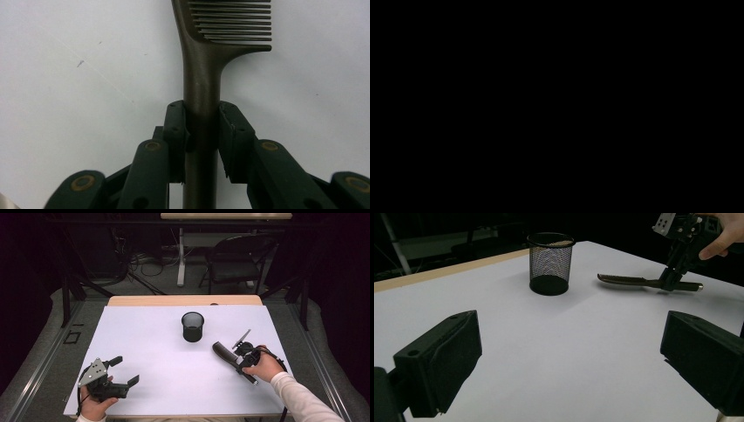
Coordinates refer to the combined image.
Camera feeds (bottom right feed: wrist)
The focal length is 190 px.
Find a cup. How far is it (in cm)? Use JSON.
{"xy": [550, 263], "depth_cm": 33.4}
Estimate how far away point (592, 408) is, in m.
0.200
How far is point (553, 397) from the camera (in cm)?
20.7
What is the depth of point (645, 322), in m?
0.329
